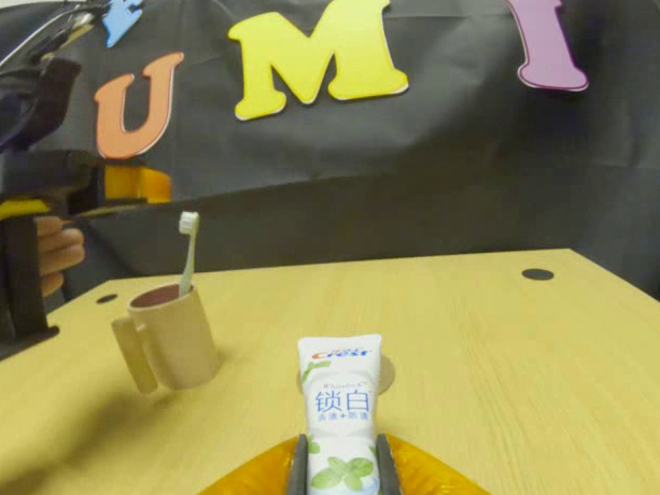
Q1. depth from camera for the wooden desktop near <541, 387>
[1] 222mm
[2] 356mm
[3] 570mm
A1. 1

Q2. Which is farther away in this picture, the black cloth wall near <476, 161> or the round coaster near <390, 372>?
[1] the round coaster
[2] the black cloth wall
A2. 2

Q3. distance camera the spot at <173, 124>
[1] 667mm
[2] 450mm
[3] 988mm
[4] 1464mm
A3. 1

